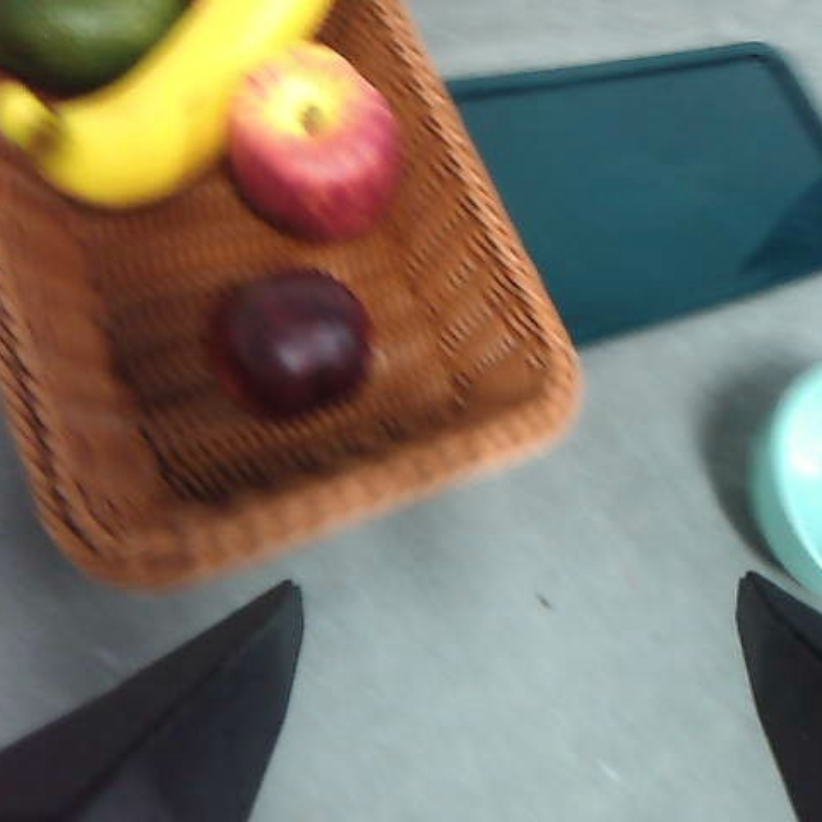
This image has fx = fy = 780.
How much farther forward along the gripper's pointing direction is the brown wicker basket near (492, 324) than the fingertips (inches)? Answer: 8.8
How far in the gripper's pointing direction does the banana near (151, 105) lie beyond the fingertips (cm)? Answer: 22.8
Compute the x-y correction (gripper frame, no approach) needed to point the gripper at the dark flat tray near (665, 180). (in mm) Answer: right by 81, then up by 39
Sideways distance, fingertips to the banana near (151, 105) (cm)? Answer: left by 14.8
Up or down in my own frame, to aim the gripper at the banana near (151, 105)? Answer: up
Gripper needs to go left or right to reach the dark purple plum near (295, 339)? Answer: left
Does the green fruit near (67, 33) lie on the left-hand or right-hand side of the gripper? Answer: left
